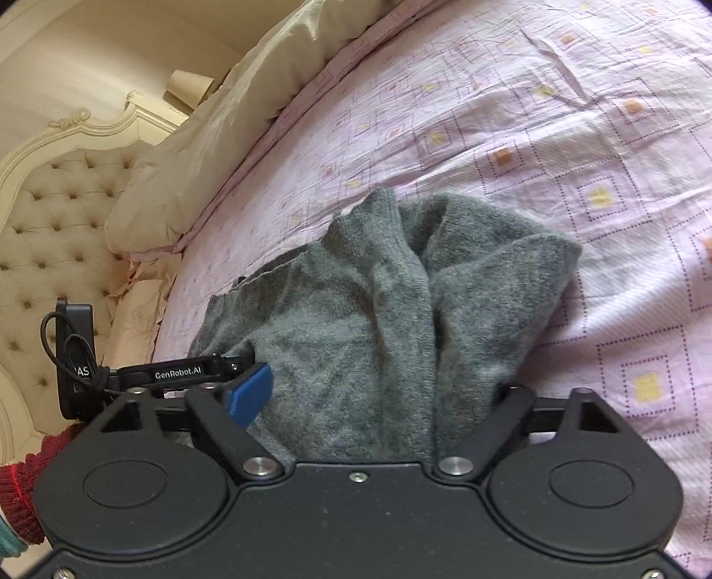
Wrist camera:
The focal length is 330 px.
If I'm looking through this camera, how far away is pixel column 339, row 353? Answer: The camera is 0.181 m from pixel column 339, row 353.
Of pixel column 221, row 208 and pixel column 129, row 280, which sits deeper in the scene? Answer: The more distant is pixel column 129, row 280.
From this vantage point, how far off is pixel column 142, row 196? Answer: Looks like 0.809 m.
